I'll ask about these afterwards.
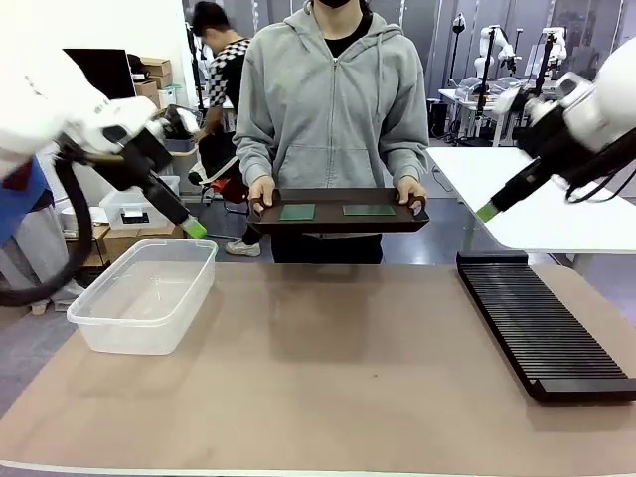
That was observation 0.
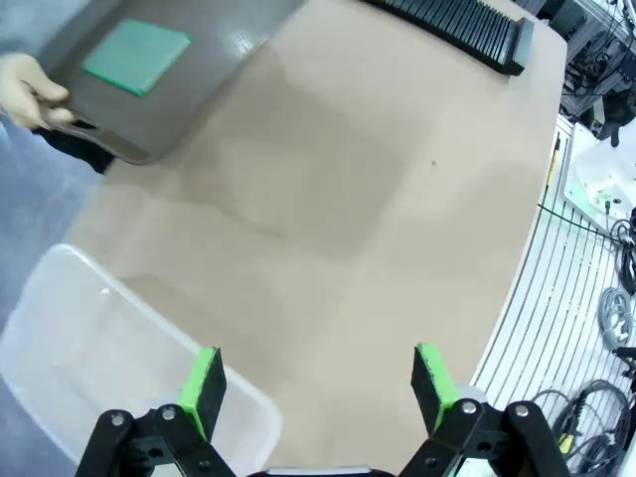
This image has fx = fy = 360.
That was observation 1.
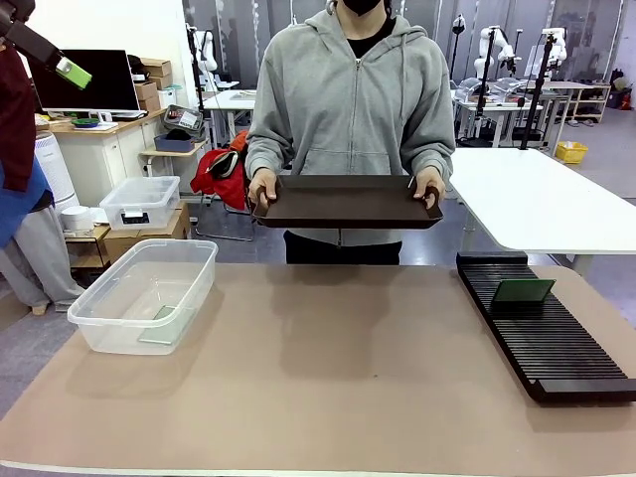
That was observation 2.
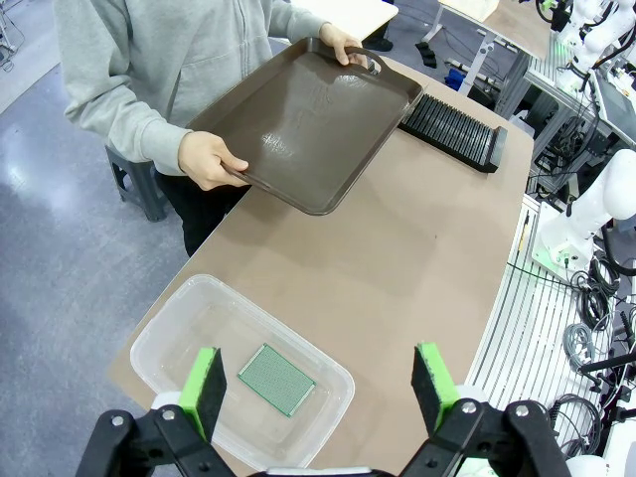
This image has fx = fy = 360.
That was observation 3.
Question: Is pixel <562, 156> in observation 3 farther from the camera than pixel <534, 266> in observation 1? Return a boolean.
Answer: true

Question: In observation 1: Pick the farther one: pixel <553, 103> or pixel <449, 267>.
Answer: pixel <553, 103>

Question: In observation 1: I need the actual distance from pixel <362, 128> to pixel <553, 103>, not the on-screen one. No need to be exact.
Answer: ~16 inches

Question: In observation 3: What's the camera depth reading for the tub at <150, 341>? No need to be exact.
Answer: ~21 inches

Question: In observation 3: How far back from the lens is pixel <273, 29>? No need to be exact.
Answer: ~29 inches

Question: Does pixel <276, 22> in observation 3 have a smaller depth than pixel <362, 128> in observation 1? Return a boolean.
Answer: false

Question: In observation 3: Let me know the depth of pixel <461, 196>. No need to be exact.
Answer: ~33 inches

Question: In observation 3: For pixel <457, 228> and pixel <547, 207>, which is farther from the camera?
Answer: pixel <547, 207>

